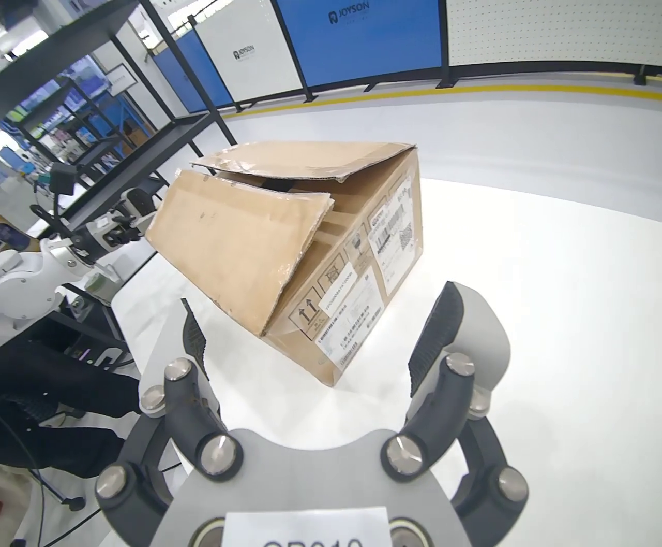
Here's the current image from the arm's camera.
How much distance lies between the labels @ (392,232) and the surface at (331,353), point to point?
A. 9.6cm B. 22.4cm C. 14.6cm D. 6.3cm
C.
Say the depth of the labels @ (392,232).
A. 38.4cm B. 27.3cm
B.
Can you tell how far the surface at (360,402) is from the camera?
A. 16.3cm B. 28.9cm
B.
